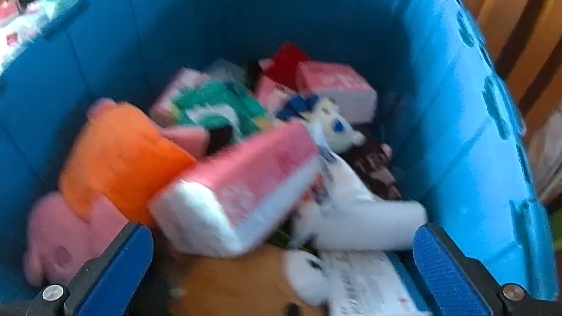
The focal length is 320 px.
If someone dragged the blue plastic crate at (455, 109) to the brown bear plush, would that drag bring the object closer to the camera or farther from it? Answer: closer
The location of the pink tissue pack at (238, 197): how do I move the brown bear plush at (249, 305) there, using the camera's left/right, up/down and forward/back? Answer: left 6 mm, up 67 mm, forward 14 mm
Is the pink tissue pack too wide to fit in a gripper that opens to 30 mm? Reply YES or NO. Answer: YES
